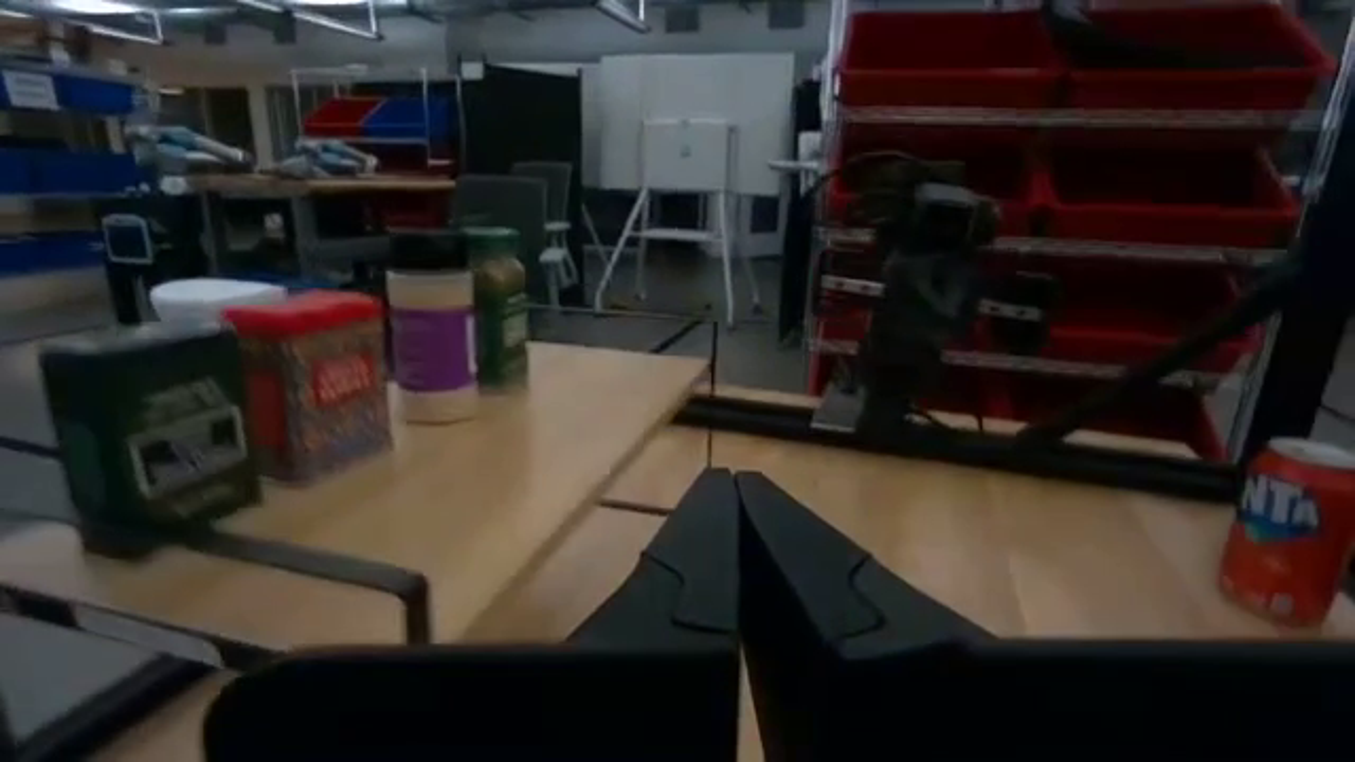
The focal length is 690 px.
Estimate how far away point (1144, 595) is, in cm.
53.4
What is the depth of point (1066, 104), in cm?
180.5
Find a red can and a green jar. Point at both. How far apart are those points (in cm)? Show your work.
Red can: at (1292, 536), depth ~ 48.7 cm
Green jar: at (492, 242), depth ~ 44.8 cm
Offset across the image ~ 59.8 cm
Depth offset = 48.7 - 44.8 = 3.9 cm
Distance = sqrt(offset across the image**2 + depth offset**2) = sqrt(59.8**2 + 3.9**2) = 59.9 cm
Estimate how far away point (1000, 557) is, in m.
0.580
